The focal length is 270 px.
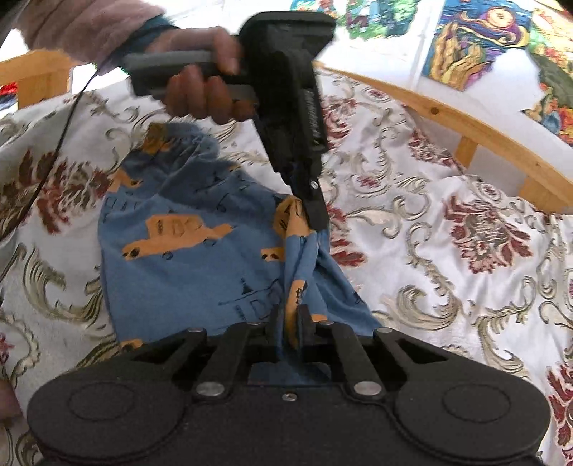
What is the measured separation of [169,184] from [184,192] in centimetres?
2.0

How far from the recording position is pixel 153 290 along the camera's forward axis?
0.162 metres

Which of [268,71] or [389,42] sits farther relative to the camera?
[389,42]

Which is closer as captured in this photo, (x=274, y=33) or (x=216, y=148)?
(x=274, y=33)

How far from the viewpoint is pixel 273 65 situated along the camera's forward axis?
0.154 m

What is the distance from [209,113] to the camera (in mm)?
183

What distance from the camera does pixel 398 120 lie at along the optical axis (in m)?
0.493

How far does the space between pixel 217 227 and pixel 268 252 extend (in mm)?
53

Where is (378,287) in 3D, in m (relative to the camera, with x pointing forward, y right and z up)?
(0.217, 0.075, -0.036)

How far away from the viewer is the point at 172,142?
10.76 inches

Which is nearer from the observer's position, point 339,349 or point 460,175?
point 339,349

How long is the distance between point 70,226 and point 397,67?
0.803m

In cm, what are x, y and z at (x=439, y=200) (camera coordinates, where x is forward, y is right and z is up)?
(33.7, 21.4, 6.4)

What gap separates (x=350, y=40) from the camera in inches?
25.00

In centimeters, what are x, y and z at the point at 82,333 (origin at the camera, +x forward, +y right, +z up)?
(12.9, -13.6, -5.8)

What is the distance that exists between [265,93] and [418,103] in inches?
21.71

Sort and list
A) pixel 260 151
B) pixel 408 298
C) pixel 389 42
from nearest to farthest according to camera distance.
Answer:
pixel 408 298 < pixel 260 151 < pixel 389 42

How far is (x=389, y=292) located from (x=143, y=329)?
0.189 m

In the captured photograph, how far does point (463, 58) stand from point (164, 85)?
710 millimetres

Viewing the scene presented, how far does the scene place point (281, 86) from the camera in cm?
15.9

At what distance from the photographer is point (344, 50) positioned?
662 millimetres

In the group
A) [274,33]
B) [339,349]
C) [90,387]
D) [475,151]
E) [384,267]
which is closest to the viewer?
[90,387]

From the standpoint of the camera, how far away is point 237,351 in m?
0.073
